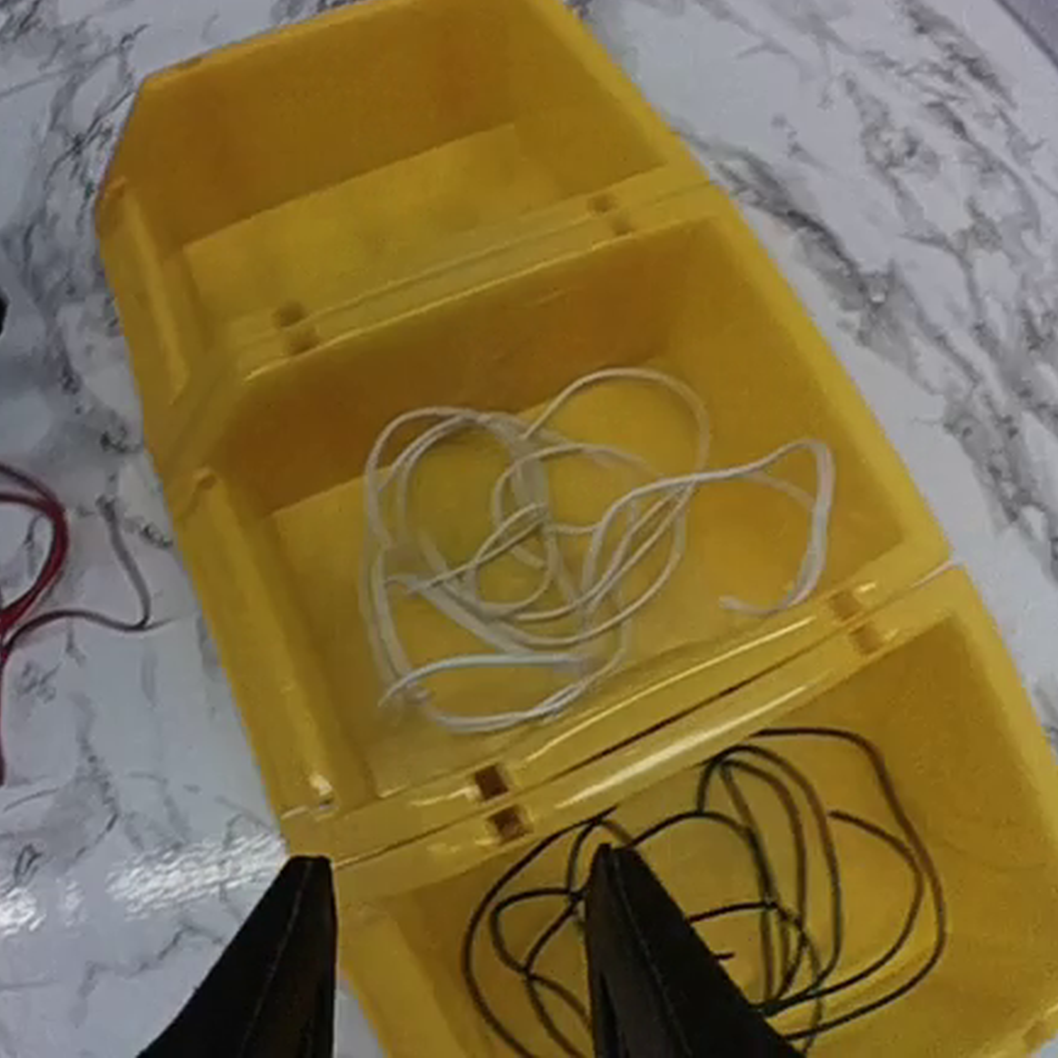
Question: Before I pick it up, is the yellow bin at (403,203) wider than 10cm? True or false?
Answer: true

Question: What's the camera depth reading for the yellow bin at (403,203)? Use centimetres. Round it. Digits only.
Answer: 31

